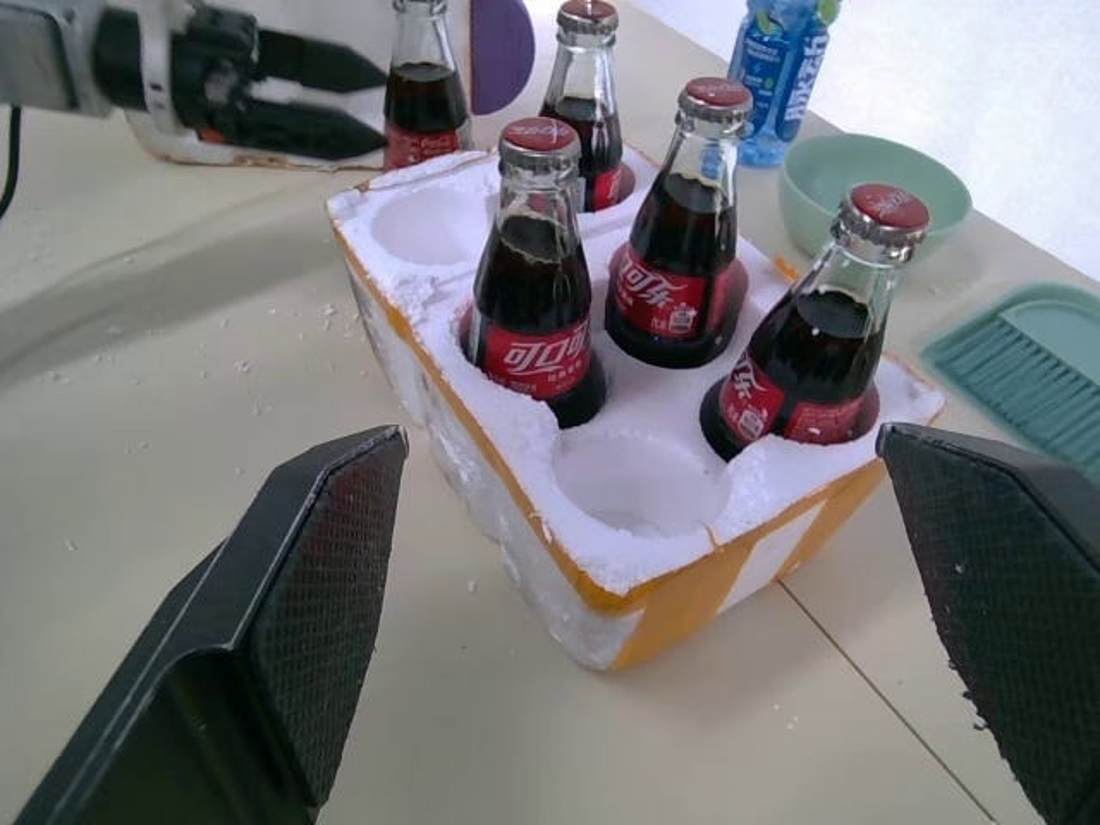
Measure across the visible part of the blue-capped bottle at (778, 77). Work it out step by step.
True size ≈ 7.0 cm
Endpoints: (731, 63), (812, 88)
Size in the image = √((812 - 731)² + (88 - 63)²) = 85 px
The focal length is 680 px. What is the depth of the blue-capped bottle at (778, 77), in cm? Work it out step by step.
Depth = focal length × true size / size in the image = 680 × 7.0 / 85 = 56.0 cm
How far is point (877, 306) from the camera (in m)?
0.23
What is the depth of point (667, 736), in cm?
28.3
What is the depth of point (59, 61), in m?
0.31
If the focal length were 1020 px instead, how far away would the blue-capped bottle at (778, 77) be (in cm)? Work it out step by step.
Depth = focal length × true size / size in the image = 1020 × 7.0 / 85 = 84.0 cm
